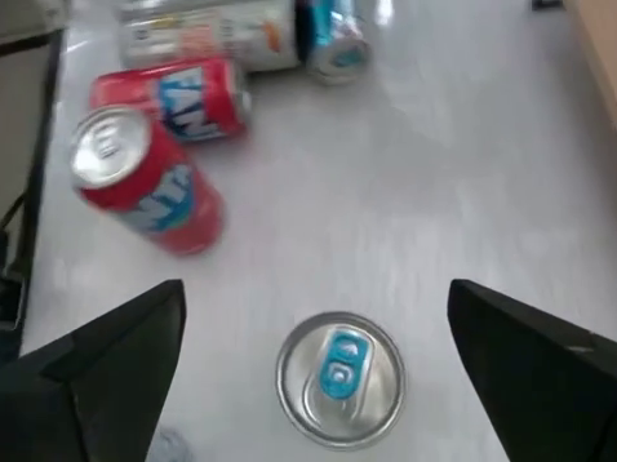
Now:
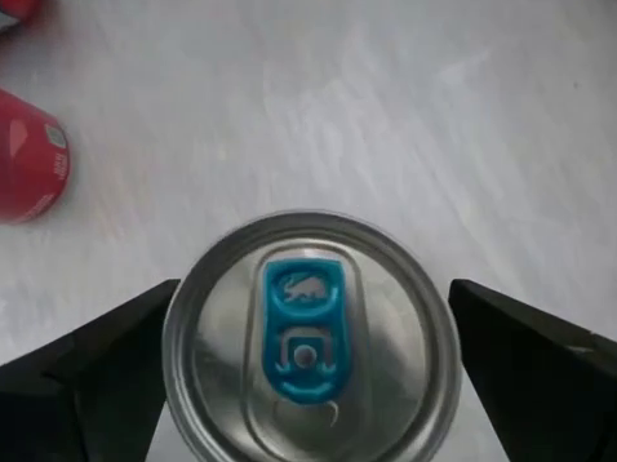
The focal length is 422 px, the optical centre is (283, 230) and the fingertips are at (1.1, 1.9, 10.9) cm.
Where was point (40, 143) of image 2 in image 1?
[212, 212]
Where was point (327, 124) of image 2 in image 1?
[394, 249]
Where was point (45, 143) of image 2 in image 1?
[215, 213]
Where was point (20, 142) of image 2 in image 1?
[204, 210]
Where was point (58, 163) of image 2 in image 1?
[216, 225]
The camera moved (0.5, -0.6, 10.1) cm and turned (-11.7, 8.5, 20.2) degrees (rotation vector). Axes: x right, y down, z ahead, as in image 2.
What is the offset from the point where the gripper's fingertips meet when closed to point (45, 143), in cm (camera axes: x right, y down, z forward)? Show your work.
Same point in image 1: (215, 213)
Lens distortion: small
Corrected for the turn = (215, 213) rotated by (11.7, -8.5, -20.2) degrees = (130, 162)
Disparity in x = 130 - 45 = 85 px
Pixels from centre = 130 - 283 = -153 px
Depth = (focal length · move right - pixels from centre · move ahead) / disparity = (422 · 0.5 - (-153) · 10.1) / 85 = (211 - (-1545.3)) / 85 = 1756.3 / 85 = 20.7 cm
Right of the camera = (x - centre x) · depth / focal length = (45 - 283) · 20.7 / 422 = -11.7 cm
Down from the camera = (y - centre y) · depth / focal length = (143 - 230) · 20.7 / 422 = -4.3 cm
From the fingertips = (right, down, depth) - fingertips = (-11.7, -4.3, 20.7) - (1.1, 1.9, 10.9) = (-12.8, -6.2, 9.8) cm
Would the fingertips close on that exact spot? no
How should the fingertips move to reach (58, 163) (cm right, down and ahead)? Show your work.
Same point in image 1: (216, 225)
Lens distortion: small
Corrected for the turn = (216, 225) rotated by (11.7, -8.5, -20.2) degrees = (136, 174)
Disparity in x = 136 - 58 = 78 px
Pixels from centre = 136 - 283 = -147 px
Depth = (focal length · move right - pixels from centre · move ahead) / disparity = (422 · 0.5 - (-147) · 10.1) / 78 = (211 - (-1484.7)) / 78 = 1695.7 / 78 = 21.7 cm
Right of the camera = (x - centre x) · depth / focal length = (58 - 283) · 21.7 / 422 = -11.6 cm
Down from the camera = (y - centre y) · depth / focal length = (163 - 230) · 21.7 / 422 = -3.4 cm
From the fingertips = (right, down, depth) - fingertips = (-11.6, -3.4, 21.7) - (1.1, 1.9, 10.9) = (-12.7, -5.3, 10.8) cm
Would the fingertips close on that exact spot? no
